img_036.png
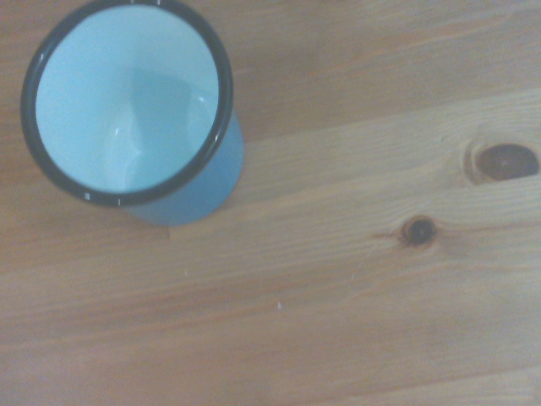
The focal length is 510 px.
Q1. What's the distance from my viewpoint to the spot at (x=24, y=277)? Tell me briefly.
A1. 287 mm.

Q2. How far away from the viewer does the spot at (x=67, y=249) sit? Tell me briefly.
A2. Around 288 mm.

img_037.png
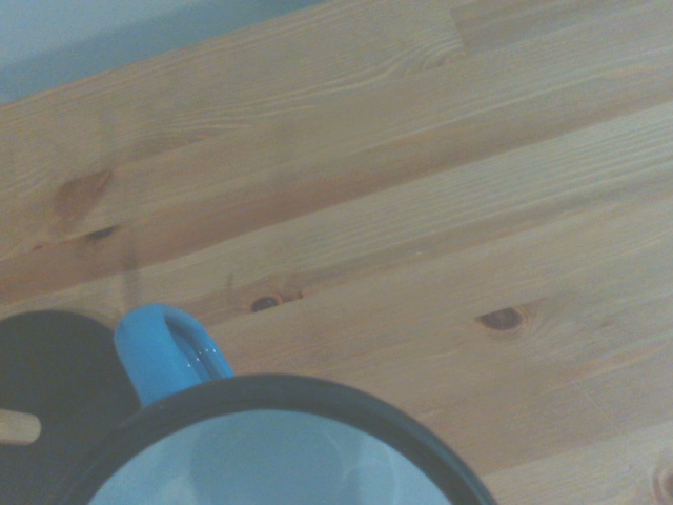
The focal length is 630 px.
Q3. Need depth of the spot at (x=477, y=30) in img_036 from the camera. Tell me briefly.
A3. The spot at (x=477, y=30) in img_036 sits about 290 mm away.

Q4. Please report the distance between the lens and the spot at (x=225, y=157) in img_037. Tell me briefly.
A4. Around 476 mm.

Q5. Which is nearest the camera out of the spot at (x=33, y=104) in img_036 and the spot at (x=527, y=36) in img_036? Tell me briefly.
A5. Pretty sure it's the spot at (x=33, y=104) in img_036.

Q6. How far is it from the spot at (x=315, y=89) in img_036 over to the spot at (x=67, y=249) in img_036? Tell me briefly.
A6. Close to 167 mm.

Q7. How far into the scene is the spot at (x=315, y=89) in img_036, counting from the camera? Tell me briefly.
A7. Estimated at 293 mm.

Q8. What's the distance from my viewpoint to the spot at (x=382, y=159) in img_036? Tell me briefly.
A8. 281 mm, roughly.

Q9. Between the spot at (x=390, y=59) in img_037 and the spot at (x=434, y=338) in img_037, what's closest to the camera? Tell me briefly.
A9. I'd say the spot at (x=434, y=338) in img_037.

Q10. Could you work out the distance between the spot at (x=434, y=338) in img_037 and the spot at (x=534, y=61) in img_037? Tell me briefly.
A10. That's roughly 218 mm.

